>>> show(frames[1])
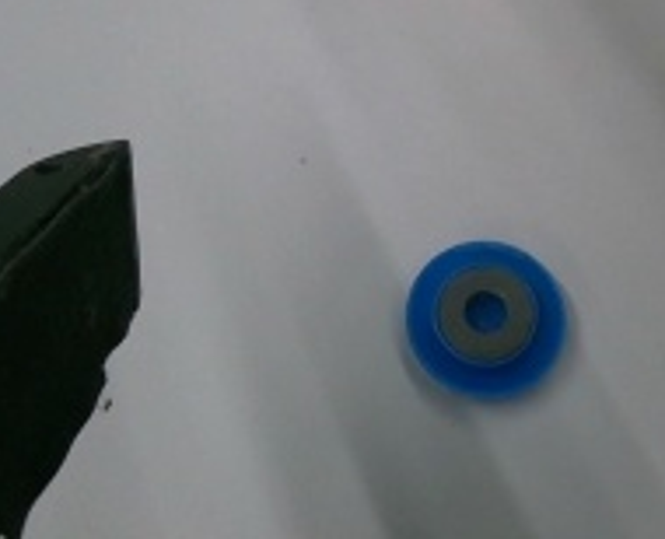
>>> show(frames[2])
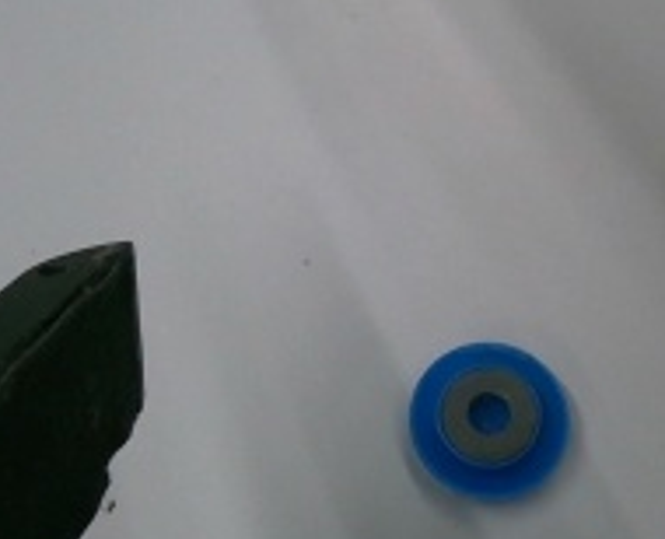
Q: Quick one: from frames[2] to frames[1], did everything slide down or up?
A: Up.
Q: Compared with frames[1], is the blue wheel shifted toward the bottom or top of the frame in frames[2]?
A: Bottom.
